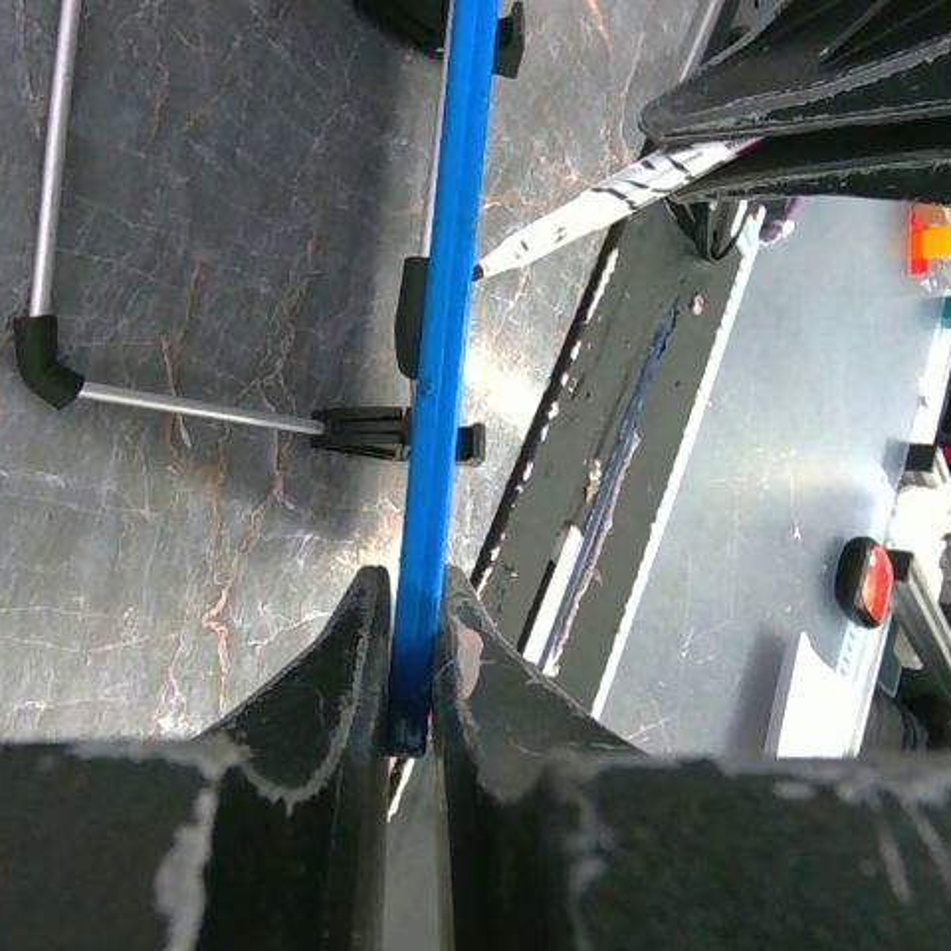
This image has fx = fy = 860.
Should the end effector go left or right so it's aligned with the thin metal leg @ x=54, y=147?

Left

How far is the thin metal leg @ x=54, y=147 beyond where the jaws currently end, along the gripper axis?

Around 0.133 m

